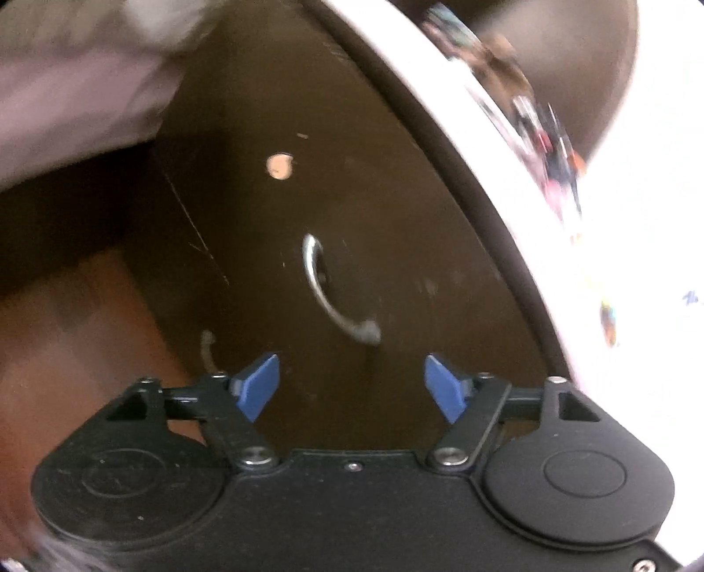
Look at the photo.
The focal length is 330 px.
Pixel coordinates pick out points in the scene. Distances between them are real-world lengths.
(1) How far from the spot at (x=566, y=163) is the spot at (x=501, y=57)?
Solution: I'd say 11.6 cm.
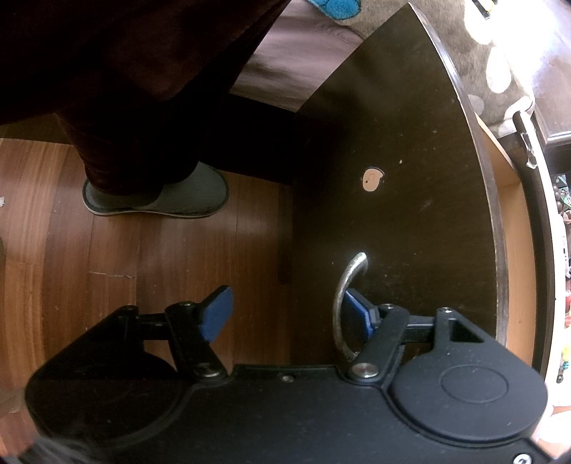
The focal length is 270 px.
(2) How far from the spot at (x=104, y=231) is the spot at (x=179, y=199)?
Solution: I'd say 15.7 cm.
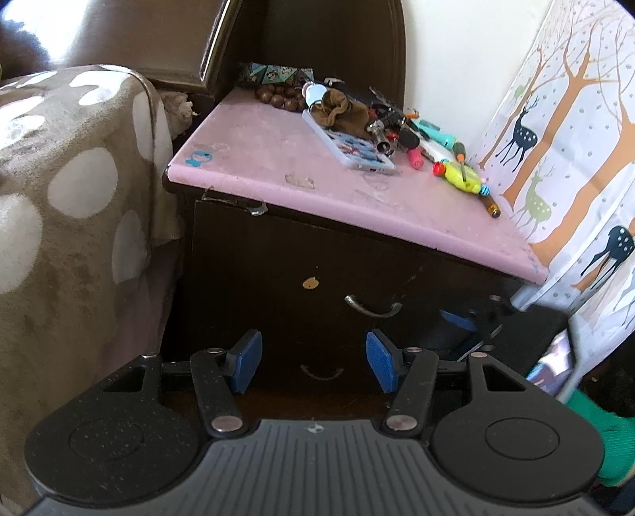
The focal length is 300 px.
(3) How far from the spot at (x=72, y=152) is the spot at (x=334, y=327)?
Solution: I'd say 35.3 cm.
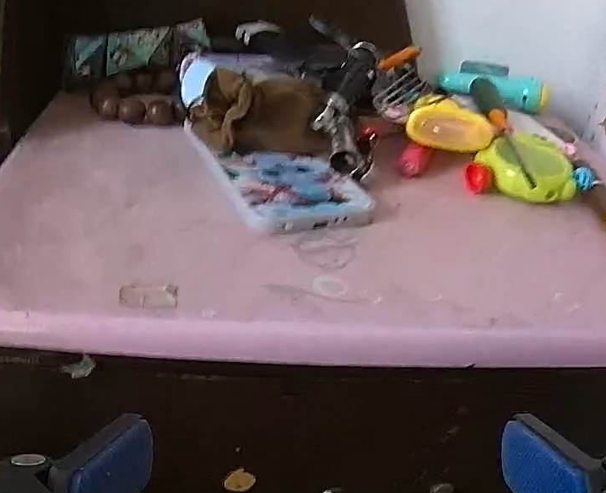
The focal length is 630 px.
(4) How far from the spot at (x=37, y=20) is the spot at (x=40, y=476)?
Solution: I'd say 41.5 cm.
